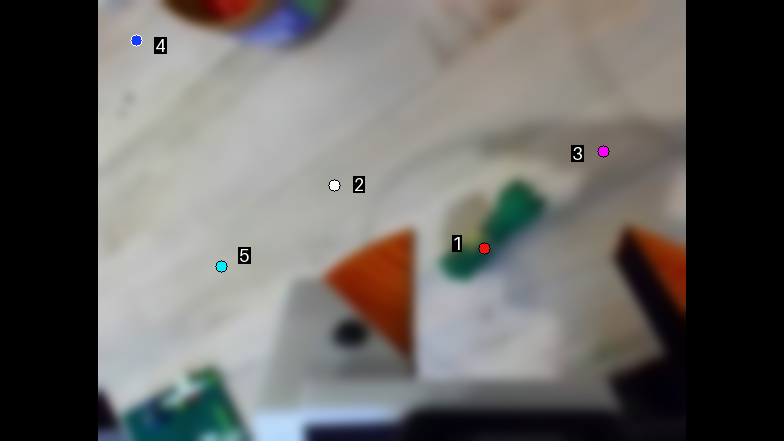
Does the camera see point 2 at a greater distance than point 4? No
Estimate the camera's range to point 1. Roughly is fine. 356mm
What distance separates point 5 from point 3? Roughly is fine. 384mm
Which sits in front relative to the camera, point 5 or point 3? Point 3
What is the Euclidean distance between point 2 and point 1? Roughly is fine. 155mm
